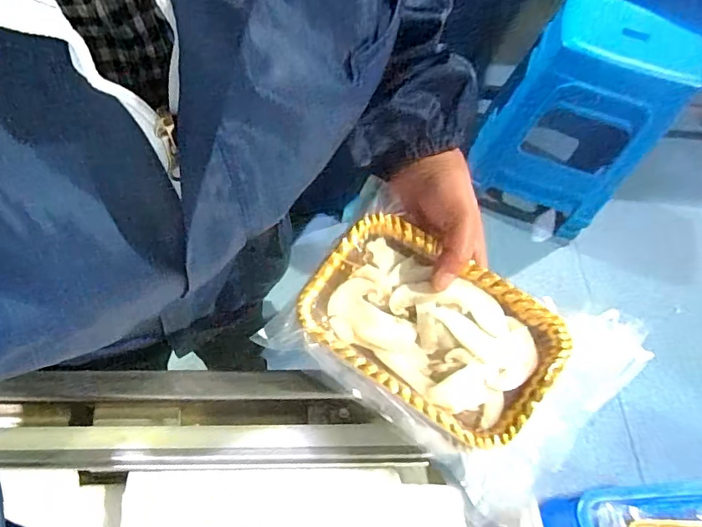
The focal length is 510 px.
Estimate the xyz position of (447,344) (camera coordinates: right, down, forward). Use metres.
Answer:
(0.071, 0.065, 0.410)

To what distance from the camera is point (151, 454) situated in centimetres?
41.4

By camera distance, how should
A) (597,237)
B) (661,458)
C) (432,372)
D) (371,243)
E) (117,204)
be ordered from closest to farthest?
(117,204) < (432,372) < (371,243) < (661,458) < (597,237)

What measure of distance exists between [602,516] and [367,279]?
21.86 inches

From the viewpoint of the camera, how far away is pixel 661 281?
71.55 inches

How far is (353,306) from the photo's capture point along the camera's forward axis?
42.0 centimetres

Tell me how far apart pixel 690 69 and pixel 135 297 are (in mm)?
1429

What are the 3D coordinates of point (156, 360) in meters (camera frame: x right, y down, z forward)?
(-0.229, 0.116, 0.559)

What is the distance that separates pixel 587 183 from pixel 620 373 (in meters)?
1.438

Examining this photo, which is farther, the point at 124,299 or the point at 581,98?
the point at 581,98

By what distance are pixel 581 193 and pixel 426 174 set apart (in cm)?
144.0

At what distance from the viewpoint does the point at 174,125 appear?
0.152 m

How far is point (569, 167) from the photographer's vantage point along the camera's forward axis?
5.689 ft

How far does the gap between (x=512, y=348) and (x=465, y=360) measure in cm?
3.8

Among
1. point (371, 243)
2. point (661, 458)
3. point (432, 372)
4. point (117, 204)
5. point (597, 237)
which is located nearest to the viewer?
point (117, 204)

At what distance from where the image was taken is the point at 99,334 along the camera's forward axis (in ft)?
0.643

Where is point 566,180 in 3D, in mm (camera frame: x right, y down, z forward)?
(631, -236, 1740)

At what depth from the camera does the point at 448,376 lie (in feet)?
1.311

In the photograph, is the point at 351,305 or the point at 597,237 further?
the point at 597,237

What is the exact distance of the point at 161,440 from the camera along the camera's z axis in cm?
41.7

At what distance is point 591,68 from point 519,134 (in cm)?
24.2

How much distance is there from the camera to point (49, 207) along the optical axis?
0.160 meters

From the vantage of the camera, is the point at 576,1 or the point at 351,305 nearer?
the point at 351,305
